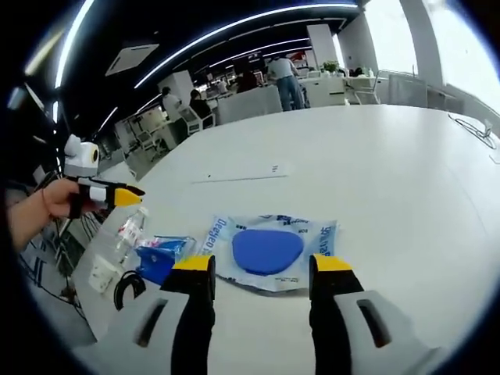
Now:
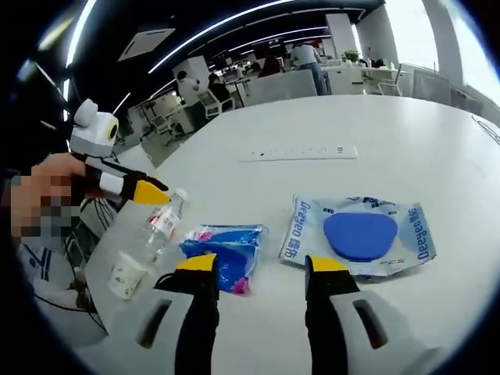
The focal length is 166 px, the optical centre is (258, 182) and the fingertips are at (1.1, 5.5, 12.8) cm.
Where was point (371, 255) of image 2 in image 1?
[268, 270]
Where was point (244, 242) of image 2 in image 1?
[177, 250]
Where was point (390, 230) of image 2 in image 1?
[294, 248]
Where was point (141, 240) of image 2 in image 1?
[112, 246]
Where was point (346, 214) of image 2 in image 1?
[255, 231]
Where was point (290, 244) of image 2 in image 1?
[203, 253]
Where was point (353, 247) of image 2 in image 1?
[253, 261]
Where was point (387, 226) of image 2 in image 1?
[292, 245]
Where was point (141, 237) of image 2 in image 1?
[112, 244]
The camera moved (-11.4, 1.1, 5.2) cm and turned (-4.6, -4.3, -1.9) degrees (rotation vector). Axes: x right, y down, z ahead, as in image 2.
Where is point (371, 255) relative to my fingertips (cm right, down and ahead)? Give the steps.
Match in image 1: (268, 270)
Lens distortion: too large to triangulate
Depth ≈ 15.0 cm
Right of the camera ≈ 13.7 cm
Down from the camera ≈ 8.9 cm
From the fingertips = (right, down, depth) − fingertips = (13.7, 8.9, 15.0) − (1.1, 5.5, 12.8) = (12.6, 3.4, 2.2) cm
Between the fingers? no
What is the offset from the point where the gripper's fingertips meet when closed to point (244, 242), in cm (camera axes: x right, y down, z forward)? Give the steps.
Match in image 1: (177, 250)
Lens distortion: too large to triangulate
Depth ≈ 21.3 cm
Right of the camera ≈ -1.8 cm
Down from the camera ≈ 8.2 cm
From the fingertips = (right, down, depth) − fingertips = (-1.8, 8.2, 21.3) − (1.1, 5.5, 12.8) = (-2.9, 2.7, 8.5) cm
Between the fingers? no
